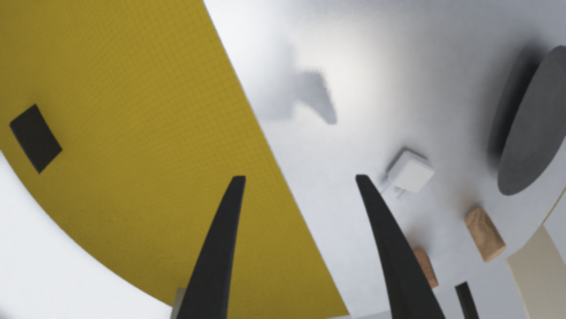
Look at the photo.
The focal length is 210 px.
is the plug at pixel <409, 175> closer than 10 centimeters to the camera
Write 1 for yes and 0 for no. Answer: 0
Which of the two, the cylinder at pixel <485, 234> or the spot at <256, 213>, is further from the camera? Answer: spot at <256, 213>
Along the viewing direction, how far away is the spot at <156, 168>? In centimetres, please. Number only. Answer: 113.0
